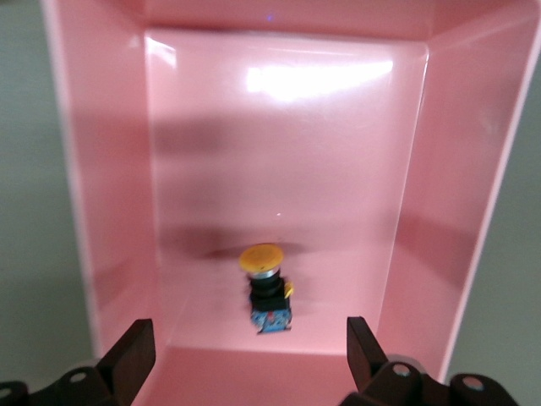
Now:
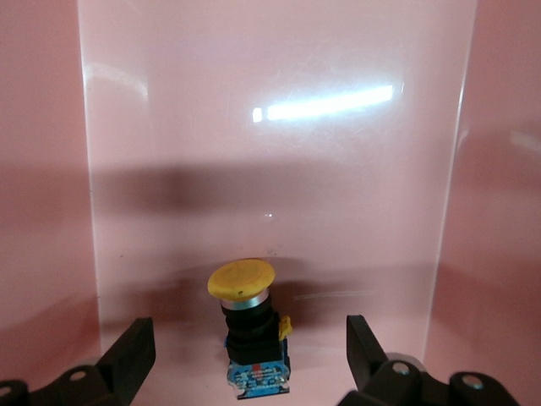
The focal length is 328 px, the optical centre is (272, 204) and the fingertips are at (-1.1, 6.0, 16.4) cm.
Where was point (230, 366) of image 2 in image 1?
[252, 313]
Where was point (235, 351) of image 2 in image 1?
[256, 303]
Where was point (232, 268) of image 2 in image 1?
[254, 250]
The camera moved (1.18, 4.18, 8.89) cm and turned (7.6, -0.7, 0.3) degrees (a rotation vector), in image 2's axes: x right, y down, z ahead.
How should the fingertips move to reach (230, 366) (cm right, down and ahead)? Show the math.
In image 1: (252, 313)
Lens distortion: small
Corrected for the turn = (252, 313) rotated by (-7.6, 0.7, -0.3) degrees = (256, 364)
Shift in x = 256 - 230 = 26 px
Pixels from centre = 256 - 272 = -16 px
Depth = (focal length * move right - pixels from centre * move ahead) / shift = (328 * 1.18 - (-16) * 8.89) / 26 = (387.04 - (-142.24)) / 26 = 529.28 / 26 = 20.4 cm
Right of the camera = (x - centre x) * depth / focal length = (230 - 272) * 20.4 / 328 = -2.6 cm
Down from the camera = (y - centre y) * depth / focal length = (366 - 204) * 20.4 / 328 = 10.1 cm
Offset = (right, down, depth) - fingertips = (-2.6, 10.1, 20.4) - (-1.1, 6.0, 16.4) = (-1.5, 4.1, 4.0) cm
Is that point where the fingertips would close? no
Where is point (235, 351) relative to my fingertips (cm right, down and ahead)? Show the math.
In image 1: (256, 303)
Lens distortion: small
Corrected for the turn = (256, 303) rotated by (-7.6, 0.7, -0.3) degrees = (260, 353)
Shift in x = 260 - 235 = 25 px
Pixels from centre = 260 - 272 = -12 px
Depth = (focal length * move right - pixels from centre * move ahead) / shift = (328 * 1.18 - (-12) * 8.89) / 25 = (387.04 - (-106.68)) / 25 = 493.72 / 25 = 19.7 cm
Right of the camera = (x - centre x) * depth / focal length = (235 - 272) * 19.7 / 328 = -2.2 cm
Down from the camera = (y - centre y) * depth / focal length = (351 - 204) * 19.7 / 328 = 8.8 cm
Offset = (right, down, depth) - fingertips = (-2.2, 8.8, 19.7) - (-1.1, 6.0, 16.4) = (-1.1, 2.8, 3.3) cm
Is that point where the fingertips would close? no
